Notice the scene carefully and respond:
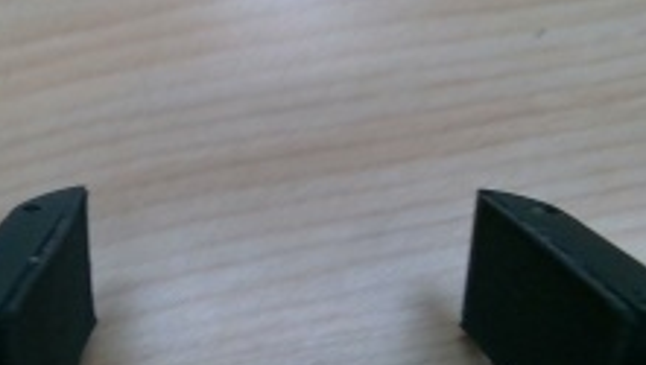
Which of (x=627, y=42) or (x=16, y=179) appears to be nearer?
(x=16, y=179)

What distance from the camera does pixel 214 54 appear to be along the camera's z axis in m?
0.140

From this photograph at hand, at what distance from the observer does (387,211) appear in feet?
0.405

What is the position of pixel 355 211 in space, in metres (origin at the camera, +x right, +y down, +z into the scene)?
(0.006, 0.006, 0.123)

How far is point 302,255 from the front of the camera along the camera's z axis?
117 mm

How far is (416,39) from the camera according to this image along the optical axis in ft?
0.486

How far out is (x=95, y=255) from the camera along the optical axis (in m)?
0.112

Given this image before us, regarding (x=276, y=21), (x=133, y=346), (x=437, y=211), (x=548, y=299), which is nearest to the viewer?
(x=548, y=299)

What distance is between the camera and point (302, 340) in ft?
0.356

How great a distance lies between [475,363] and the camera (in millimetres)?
110

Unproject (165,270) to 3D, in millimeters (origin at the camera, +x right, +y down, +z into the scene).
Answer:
(-29, 16, 112)

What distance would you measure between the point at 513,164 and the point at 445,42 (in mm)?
34

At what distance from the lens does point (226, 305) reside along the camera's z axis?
110 millimetres

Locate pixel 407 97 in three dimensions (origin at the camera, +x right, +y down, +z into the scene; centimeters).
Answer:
(1.7, -1.8, 13.9)

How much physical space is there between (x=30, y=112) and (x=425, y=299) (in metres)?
0.088

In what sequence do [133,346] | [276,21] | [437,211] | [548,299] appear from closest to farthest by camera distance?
1. [548,299]
2. [133,346]
3. [437,211]
4. [276,21]

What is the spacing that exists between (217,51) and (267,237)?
4.8 centimetres

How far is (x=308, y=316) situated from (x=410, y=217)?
0.028 metres

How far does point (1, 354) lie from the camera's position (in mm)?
60

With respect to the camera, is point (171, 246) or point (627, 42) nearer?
point (171, 246)

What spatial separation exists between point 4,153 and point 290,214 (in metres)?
0.060

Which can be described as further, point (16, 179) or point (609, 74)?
point (609, 74)

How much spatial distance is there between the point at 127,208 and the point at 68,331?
0.042 metres
